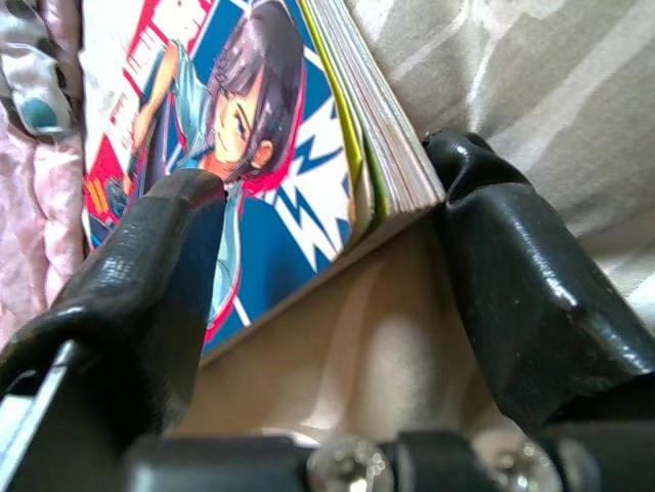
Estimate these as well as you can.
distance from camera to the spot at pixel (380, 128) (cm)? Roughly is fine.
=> 8 centimeters.
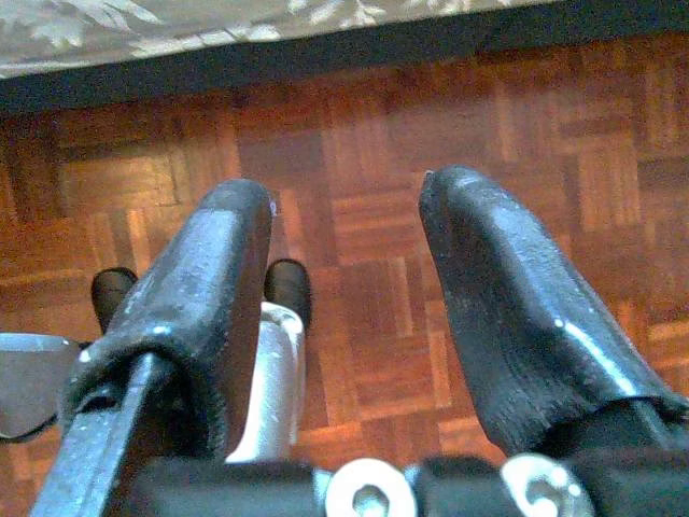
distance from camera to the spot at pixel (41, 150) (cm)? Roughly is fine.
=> 66 centimeters.
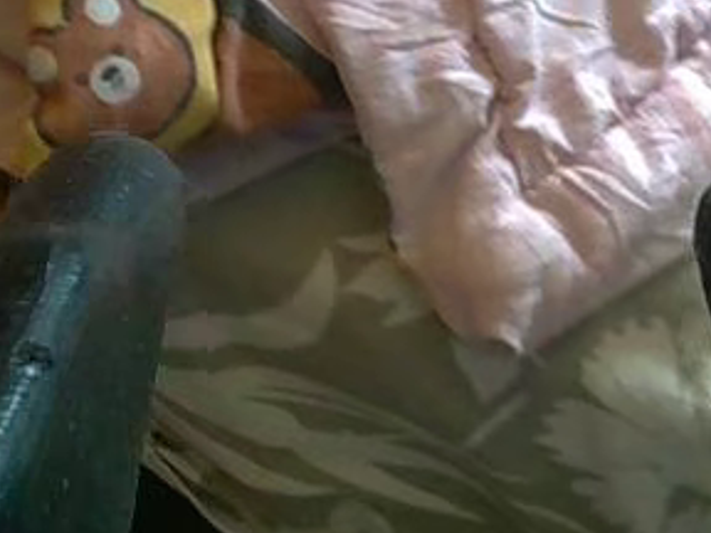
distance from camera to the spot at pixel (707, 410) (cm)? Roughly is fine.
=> 33 centimeters.
